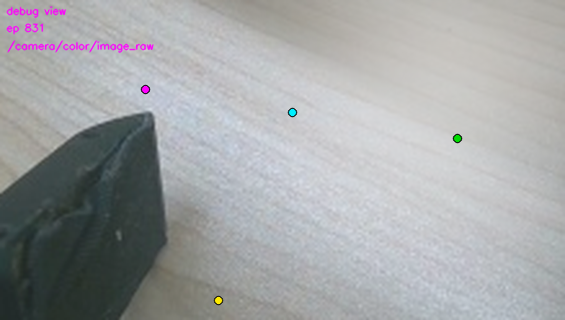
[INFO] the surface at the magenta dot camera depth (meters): 0.115
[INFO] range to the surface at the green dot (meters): 0.102
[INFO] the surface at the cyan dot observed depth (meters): 0.109
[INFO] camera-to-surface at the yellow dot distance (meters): 0.097
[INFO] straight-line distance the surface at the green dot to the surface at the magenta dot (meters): 0.062
